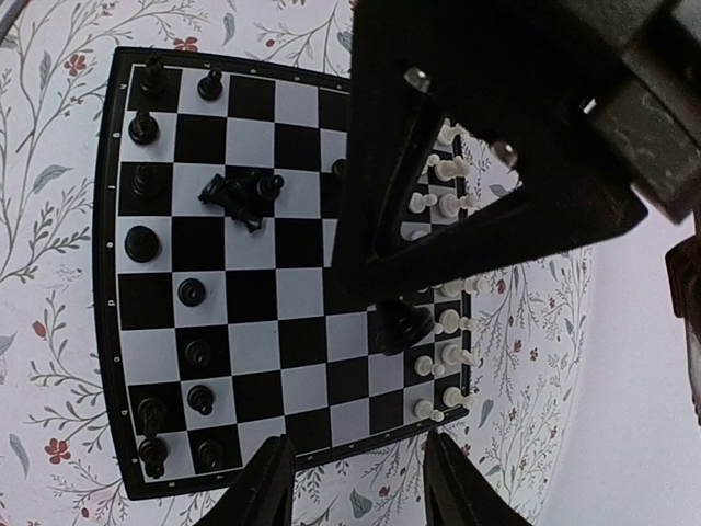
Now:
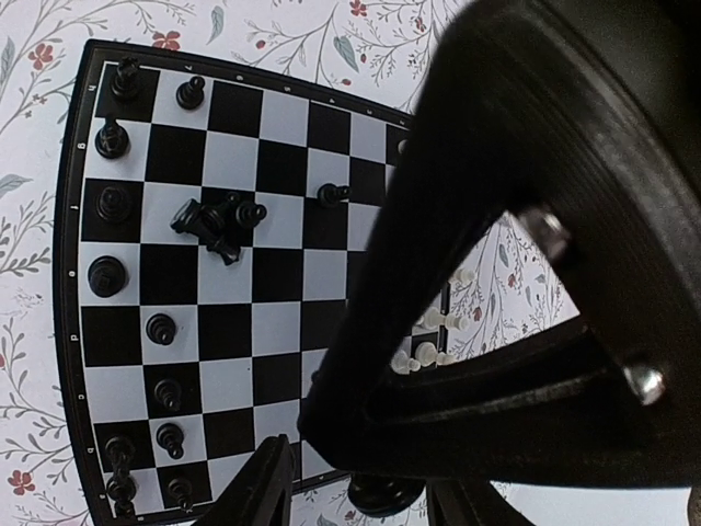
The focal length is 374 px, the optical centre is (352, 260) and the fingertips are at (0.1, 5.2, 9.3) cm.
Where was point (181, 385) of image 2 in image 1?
[210, 346]
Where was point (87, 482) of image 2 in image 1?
[120, 447]
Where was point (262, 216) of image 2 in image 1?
[280, 185]
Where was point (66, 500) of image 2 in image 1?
[100, 468]
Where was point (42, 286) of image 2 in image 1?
[82, 261]
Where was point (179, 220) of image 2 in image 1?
[205, 191]
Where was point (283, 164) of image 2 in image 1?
[298, 144]
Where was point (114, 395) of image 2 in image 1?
[148, 357]
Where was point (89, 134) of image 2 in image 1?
[122, 125]
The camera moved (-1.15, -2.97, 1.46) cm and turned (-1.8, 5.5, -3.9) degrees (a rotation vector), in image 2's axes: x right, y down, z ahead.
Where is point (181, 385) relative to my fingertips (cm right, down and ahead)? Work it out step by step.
Same point in image 1: (210, 346)
Lens distortion: too large to triangulate
Depth by eye ≈ 18.1 cm
Right of the camera ≈ -9.3 cm
Down from the camera ≈ 6.8 cm
From the fingertips = (right, down, depth) − fingertips = (-9.3, 6.8, 18.1) − (0.1, 5.2, 9.3) = (-9.4, 1.6, 8.8) cm
Would the fingertips close on that exact spot? no
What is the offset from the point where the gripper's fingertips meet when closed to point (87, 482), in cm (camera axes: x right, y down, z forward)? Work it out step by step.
Same point in image 1: (120, 447)
Lens distortion: too large to triangulate
Depth by eye ≈ 14.4 cm
Right of the camera ≈ -14.6 cm
Down from the camera ≈ 12.2 cm
From the fingertips = (right, down, depth) − fingertips = (-14.6, 12.2, 14.4) − (0.1, 5.2, 9.3) = (-14.7, 7.0, 5.1) cm
Would the fingertips close on that exact spot? no
